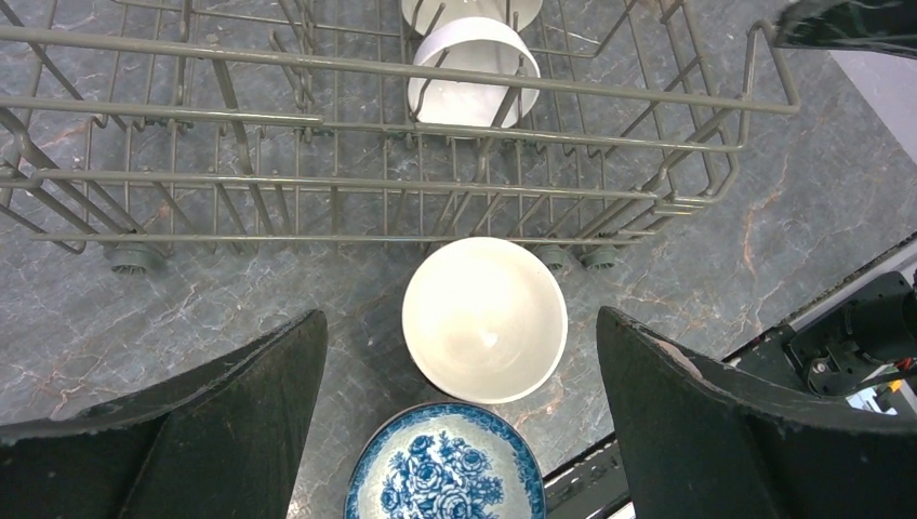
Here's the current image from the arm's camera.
Compute the distance from the fingertips to the white bowl at (482,308). In centimetres, please. -> about 21.6 centimetres
State the distance between the gripper fingertips and the blue-and-white bowl at (447,465). In centimetres, please. -> about 20.8 centimetres
